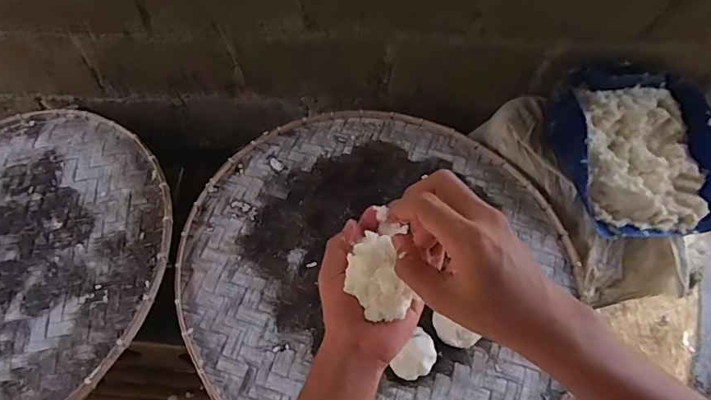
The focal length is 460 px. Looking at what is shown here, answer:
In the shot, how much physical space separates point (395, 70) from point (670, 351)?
47.84 inches

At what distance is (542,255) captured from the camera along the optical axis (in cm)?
89.1

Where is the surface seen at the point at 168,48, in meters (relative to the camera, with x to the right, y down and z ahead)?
(-0.377, -0.301, 0.903)

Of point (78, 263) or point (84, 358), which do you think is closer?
point (84, 358)

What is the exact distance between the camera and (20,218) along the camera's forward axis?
0.796 meters

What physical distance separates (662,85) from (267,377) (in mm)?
922

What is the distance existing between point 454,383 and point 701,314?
4.177 ft

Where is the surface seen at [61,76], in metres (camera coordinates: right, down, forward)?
(-0.643, -0.268, 0.949)

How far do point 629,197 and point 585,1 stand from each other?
1.161 feet

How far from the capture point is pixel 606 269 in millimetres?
974

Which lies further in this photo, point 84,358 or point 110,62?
point 110,62

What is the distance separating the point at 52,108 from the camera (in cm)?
97.0

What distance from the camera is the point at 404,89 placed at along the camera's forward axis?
1054 millimetres

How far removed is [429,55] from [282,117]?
0.355 metres

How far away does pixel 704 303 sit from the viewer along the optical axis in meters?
1.621

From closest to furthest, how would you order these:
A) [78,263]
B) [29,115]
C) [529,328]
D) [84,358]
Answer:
[529,328] → [84,358] → [78,263] → [29,115]

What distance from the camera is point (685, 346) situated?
5.019ft

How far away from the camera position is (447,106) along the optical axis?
1120 millimetres

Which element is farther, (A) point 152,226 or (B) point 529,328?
(A) point 152,226

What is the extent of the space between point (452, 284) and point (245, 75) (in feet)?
2.620

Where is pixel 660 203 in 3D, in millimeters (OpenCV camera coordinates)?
(550, 11, 935)

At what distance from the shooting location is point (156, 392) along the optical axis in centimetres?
89.7

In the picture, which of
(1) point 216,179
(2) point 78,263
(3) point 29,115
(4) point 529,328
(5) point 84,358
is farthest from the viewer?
(3) point 29,115
